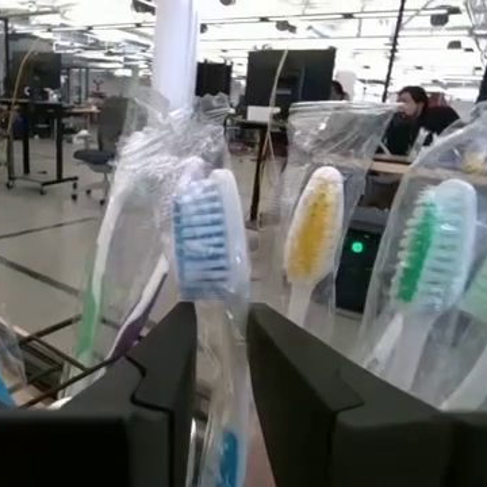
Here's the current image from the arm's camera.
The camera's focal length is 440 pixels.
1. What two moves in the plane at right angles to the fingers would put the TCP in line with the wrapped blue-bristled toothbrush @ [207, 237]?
Left 0.4 centimetres; up 2.0 centimetres
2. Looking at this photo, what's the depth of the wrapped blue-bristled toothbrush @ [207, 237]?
10.7 centimetres
